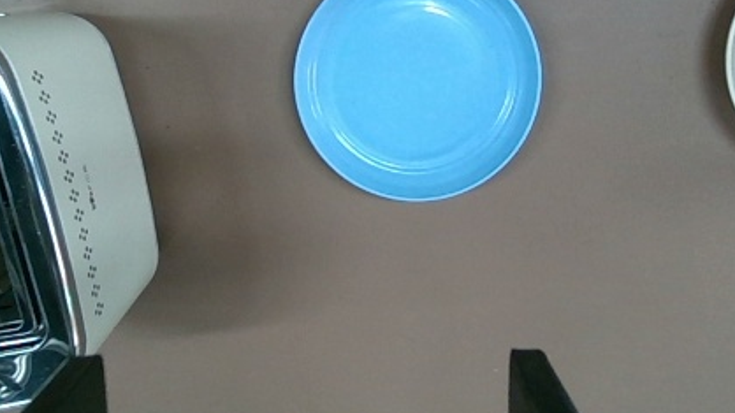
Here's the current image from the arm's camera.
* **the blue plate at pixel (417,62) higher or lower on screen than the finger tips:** higher
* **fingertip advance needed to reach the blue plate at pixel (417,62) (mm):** 407
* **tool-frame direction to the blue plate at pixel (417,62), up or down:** up
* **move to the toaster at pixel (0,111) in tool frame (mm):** left 198, up 40, forward 238
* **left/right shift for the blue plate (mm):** right 61
